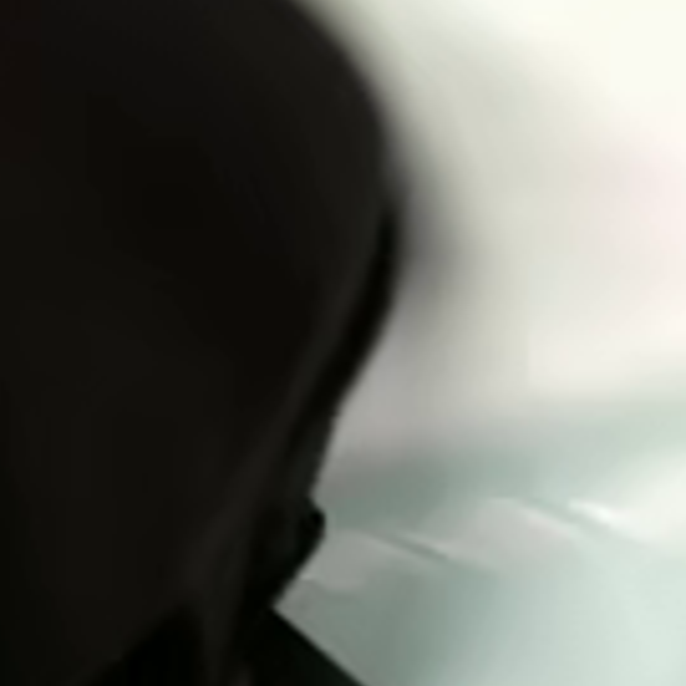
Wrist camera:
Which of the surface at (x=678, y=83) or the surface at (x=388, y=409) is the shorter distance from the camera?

surface at (x=678, y=83)

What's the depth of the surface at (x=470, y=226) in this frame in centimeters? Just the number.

21

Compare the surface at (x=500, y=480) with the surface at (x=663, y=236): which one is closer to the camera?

surface at (x=663, y=236)

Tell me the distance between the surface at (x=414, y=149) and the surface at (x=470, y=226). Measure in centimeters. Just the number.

2

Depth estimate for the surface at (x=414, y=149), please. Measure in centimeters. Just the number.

22

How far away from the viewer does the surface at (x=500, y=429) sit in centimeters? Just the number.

22

